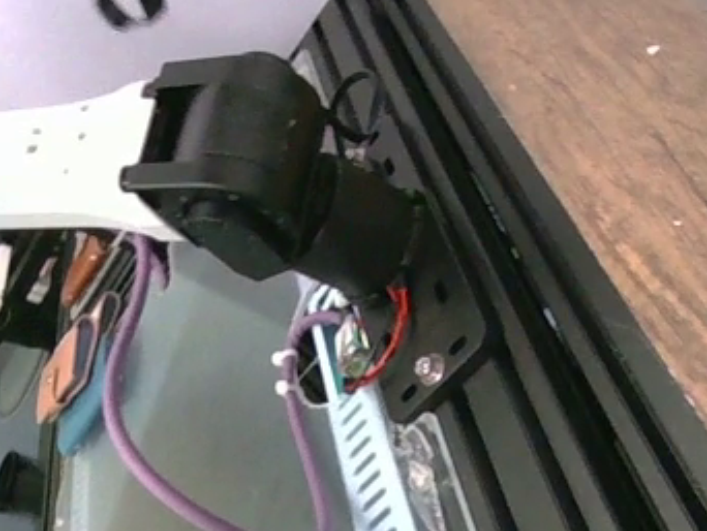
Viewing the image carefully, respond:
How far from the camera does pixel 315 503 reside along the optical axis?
1.369 feet

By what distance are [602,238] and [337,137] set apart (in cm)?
24.3

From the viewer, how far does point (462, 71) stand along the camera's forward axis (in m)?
0.47

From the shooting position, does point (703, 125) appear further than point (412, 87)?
No

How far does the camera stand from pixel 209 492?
1.732 feet

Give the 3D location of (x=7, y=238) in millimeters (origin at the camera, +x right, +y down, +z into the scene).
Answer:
(-601, -46, 1381)

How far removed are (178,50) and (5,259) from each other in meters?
0.83

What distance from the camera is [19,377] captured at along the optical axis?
4.302 feet

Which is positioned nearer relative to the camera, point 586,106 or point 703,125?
point 703,125

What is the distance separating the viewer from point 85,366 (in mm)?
747

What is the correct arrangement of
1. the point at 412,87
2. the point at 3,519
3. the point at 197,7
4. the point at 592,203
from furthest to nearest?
1. the point at 3,519
2. the point at 197,7
3. the point at 412,87
4. the point at 592,203

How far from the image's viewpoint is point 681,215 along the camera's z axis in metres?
0.31

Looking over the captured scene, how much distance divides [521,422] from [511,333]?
0.139ft

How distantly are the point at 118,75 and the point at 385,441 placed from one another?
430 mm

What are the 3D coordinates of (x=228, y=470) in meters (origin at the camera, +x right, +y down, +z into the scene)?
(-0.082, 0.135, 0.518)

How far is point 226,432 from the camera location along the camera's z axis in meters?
0.54

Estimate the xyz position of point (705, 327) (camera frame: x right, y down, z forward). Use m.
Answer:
(0.122, 0.022, 0.283)

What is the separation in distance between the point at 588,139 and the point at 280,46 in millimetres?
389

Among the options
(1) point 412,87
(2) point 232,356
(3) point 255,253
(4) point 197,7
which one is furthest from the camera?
(4) point 197,7

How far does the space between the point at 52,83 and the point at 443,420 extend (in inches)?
18.50

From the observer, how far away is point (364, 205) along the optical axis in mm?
400

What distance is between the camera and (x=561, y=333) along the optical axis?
34.1cm

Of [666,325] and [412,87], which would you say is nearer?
[666,325]
